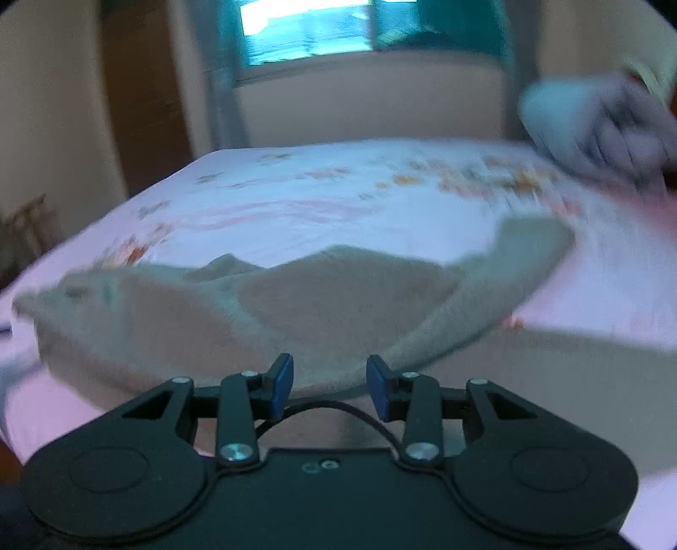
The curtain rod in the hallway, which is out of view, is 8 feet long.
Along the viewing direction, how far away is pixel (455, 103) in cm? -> 136.1 centimeters
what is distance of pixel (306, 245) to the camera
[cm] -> 44.2 centimeters
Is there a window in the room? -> Yes, there is.
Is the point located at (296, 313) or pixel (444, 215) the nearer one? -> the point located at (296, 313)
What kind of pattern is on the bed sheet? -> The pale sheet has a floral pattern with scattered reddish and orange-brown flowers.
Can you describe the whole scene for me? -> A black two-jawed gripper is in front of a bed in a room with a window at the back. A greyish-brown cloth is spread loosely over the bed, and a rolled-up bundle of bedding sits at the far right. A brown door or panel is on the left.
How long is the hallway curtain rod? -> 8 feet
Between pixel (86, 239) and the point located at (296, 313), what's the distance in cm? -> 73.2 centimeters
